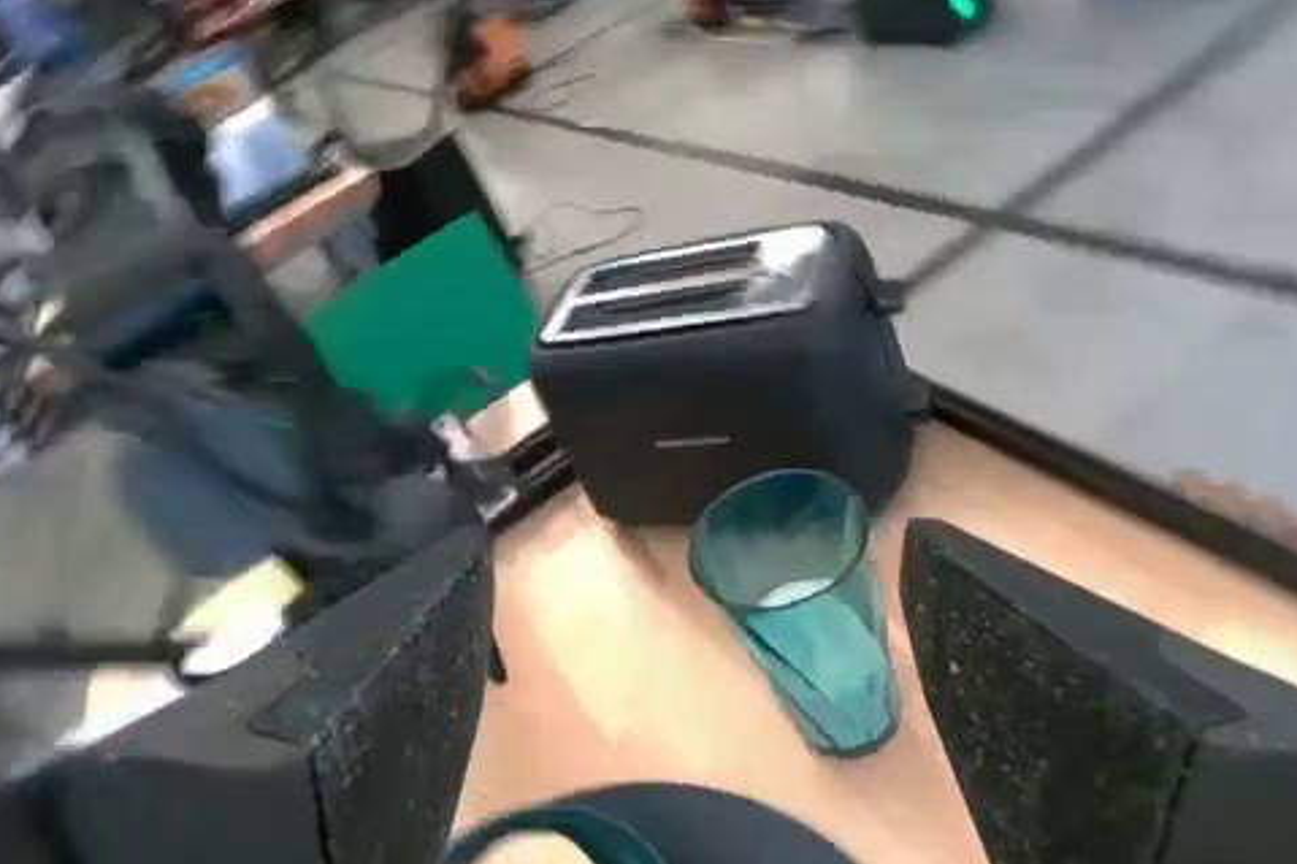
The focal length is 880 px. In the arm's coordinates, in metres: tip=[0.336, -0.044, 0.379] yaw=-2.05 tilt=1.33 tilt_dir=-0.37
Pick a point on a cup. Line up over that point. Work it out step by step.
Cup: at (783, 529)
Where the gripper would land: below the picture
Gap right in the picture ~ -0.028 m
Gap up in the picture ~ 0.262 m
Picture right, in the arm's axes = (cos(yaw), sin(yaw)) = (cos(-2.05), sin(-2.05)) = (-0.461, -0.887)
Picture up, in the arm's axes = (-sin(yaw), cos(yaw)) = (0.887, -0.461)
Move = gap right * picture right + gap up * picture up = -0.028 * (-0.461, -0.887) + 0.262 * (0.887, -0.461) = (0.245, -0.096) m
Target = tip + move = (0.336, -0.044) + (0.245, -0.096) = (0.581, -0.140) m
Length of the move = sqrt(0.245**2 + (-0.096)**2) = 0.263 m
Already lined up (within 0.02 m)? 0.263 >= 0.02, so no
